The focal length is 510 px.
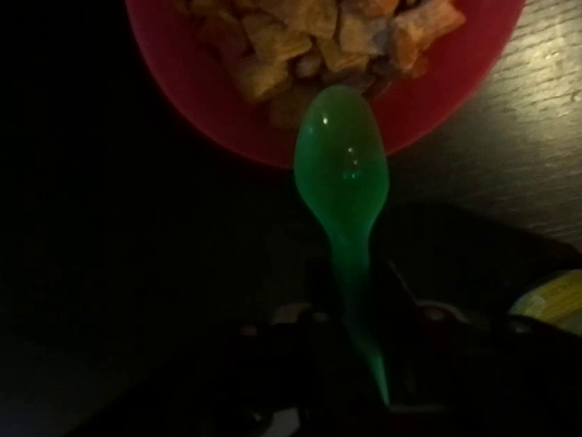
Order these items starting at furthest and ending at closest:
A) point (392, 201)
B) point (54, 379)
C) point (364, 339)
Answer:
1. point (54, 379)
2. point (392, 201)
3. point (364, 339)

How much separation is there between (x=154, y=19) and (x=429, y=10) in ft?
0.284

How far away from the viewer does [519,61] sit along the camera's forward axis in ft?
0.723

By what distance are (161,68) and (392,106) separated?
0.080m

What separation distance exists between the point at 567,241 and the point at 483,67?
0.523 ft

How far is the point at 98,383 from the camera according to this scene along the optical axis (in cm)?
33.3

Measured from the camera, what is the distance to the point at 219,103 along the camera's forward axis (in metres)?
0.174

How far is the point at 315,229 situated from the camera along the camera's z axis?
0.876 feet

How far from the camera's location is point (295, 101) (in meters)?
0.184

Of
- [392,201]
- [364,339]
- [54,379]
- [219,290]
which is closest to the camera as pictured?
[364,339]

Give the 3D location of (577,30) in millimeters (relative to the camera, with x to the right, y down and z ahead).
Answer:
(114, -75, 214)

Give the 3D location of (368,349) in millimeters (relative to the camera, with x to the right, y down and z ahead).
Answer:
(22, 37, 146)

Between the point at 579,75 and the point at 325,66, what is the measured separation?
120mm

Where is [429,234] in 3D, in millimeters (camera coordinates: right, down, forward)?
(72, 9, 272)

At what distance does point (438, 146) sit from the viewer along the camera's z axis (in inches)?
9.52

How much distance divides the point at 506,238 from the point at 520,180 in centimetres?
3.6

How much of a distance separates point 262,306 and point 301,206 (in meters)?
0.074

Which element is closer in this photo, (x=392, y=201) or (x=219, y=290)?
(x=392, y=201)

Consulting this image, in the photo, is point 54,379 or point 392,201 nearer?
point 392,201

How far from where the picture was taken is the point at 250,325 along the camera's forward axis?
119mm

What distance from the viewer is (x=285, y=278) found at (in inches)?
11.27

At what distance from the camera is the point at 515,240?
0.914ft

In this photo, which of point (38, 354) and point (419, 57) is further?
point (38, 354)
